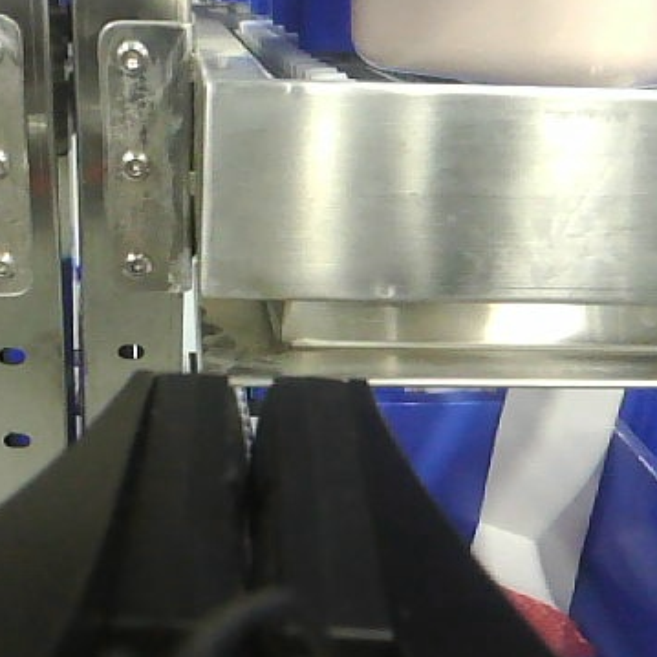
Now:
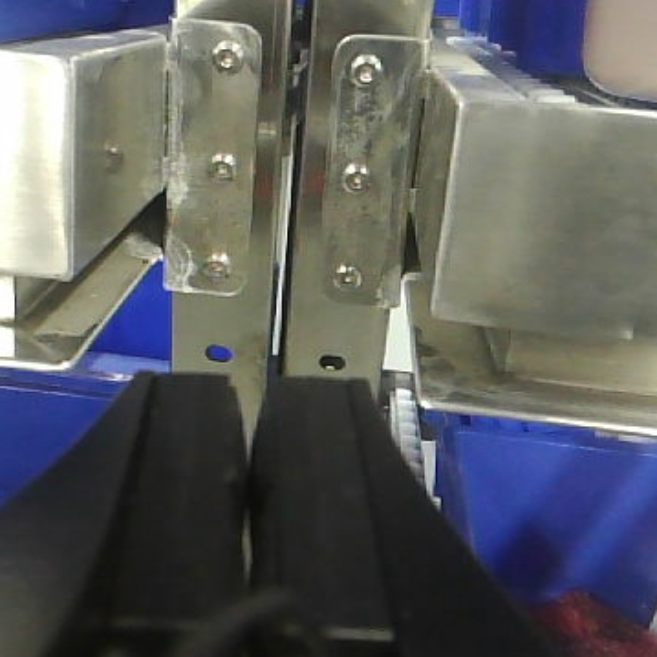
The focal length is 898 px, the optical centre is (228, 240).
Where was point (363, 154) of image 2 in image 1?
[139, 141]
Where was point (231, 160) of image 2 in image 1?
[2, 155]
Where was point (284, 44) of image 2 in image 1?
[45, 34]
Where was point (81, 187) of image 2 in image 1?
out of view
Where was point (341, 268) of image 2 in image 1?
[129, 256]
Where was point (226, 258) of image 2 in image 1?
[8, 258]
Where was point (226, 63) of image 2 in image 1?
out of view
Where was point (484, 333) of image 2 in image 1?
[266, 307]
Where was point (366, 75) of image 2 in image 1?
[133, 62]
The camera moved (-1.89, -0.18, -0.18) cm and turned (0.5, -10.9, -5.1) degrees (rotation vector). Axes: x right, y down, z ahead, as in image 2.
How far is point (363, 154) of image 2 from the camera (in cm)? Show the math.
Same point in image 1: (139, 141)
Lens distortion: small
Corrected for the turn = (139, 141) rotated by (-0.5, 10.9, 5.1) degrees = (319, 149)
Parallax in x = 319 − 363 = -44 px
Pixels from centre = 319 − 228 = 91 px
Depth = (focal length × move right − pixels from centre × move ahead) / parallax = (898 × (-1.89) − 91 × (-0.18)) / (-44) = (-1697.22 − (-16.38)) / (-44) = -1680.84 / (-44) = 38.2 cm
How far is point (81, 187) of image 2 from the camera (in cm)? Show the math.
Same point in image 1: out of view, so can't triangulate
Depth ≈ 27.8 cm
